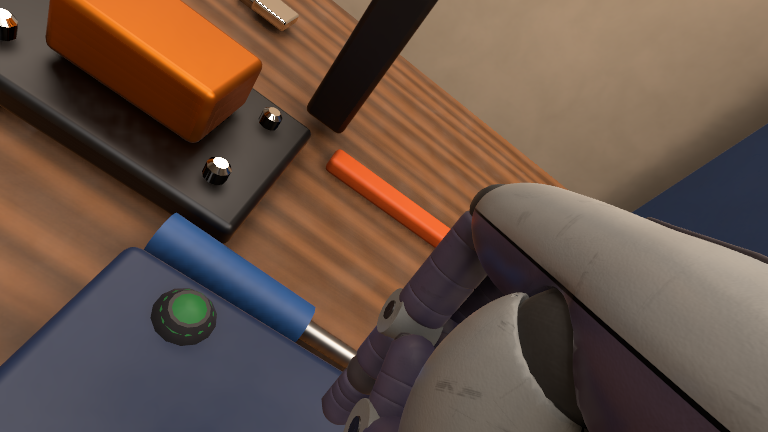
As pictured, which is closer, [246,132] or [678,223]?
[246,132]

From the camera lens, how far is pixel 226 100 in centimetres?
35.2

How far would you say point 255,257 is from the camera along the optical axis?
1.214ft

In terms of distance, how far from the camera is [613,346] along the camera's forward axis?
0.06 metres

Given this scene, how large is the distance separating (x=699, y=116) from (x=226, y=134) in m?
2.68

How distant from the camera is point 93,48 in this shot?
32.1cm

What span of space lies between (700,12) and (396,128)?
219.3cm

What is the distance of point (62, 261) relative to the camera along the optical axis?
0.28 metres

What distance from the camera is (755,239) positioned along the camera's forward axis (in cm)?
164.2

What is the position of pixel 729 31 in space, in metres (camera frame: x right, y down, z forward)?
(1.617, -0.864, 2.083)

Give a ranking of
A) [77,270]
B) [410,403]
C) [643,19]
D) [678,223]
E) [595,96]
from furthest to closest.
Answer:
1. [595,96]
2. [643,19]
3. [678,223]
4. [77,270]
5. [410,403]

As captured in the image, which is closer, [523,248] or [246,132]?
[523,248]

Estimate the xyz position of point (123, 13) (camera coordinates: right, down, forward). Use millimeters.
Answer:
(-189, -147, 322)

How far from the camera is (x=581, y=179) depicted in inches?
106.03

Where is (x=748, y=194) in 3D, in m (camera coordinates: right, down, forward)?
(1.461, -0.086, 1.783)

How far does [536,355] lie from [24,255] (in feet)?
1.04

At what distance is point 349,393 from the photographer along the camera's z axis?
162 mm

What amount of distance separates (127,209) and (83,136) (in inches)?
2.30

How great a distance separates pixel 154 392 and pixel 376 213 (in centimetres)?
31.3

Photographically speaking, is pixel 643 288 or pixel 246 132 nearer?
pixel 643 288

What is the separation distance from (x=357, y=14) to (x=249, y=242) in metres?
2.34

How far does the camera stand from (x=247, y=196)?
367 millimetres

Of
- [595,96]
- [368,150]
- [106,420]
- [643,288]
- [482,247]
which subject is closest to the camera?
[643,288]
